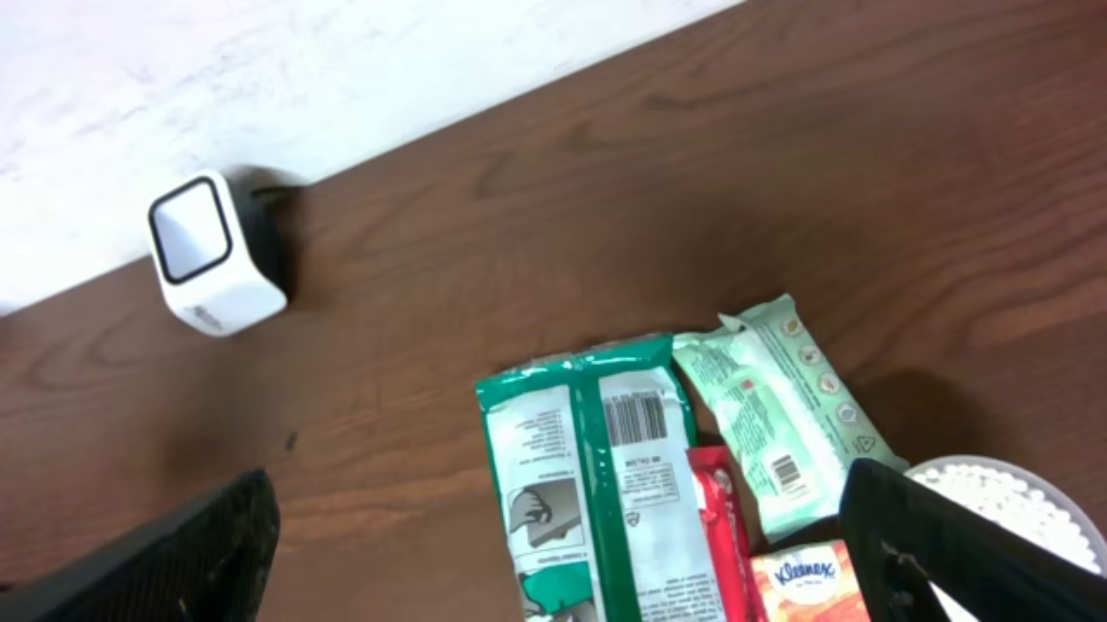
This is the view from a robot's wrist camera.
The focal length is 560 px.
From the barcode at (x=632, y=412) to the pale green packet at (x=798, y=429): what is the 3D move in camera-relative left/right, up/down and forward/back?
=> 0.090 m to the right, 0.004 m down and 0.034 m back
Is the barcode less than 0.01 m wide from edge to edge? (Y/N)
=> N
